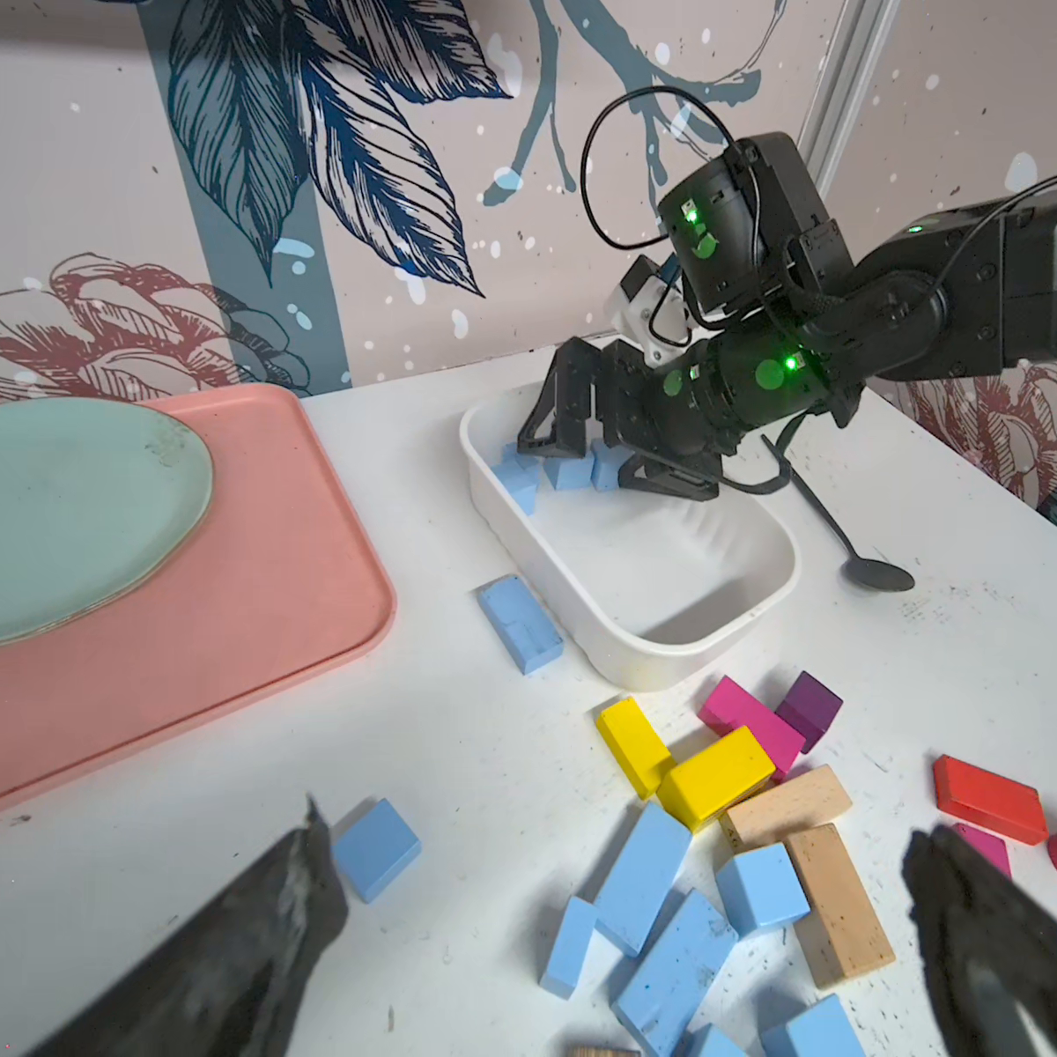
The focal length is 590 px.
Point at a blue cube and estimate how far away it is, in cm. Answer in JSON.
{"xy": [375, 849], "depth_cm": 27.9}
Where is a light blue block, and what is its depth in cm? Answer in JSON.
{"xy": [657, 1003], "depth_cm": 26.1}
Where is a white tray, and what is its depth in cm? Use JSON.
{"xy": [657, 574], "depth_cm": 44.7}
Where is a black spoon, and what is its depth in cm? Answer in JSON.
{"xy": [875, 574], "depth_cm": 47.6}
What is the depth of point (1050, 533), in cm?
58.6
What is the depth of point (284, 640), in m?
0.353
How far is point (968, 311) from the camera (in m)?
0.237
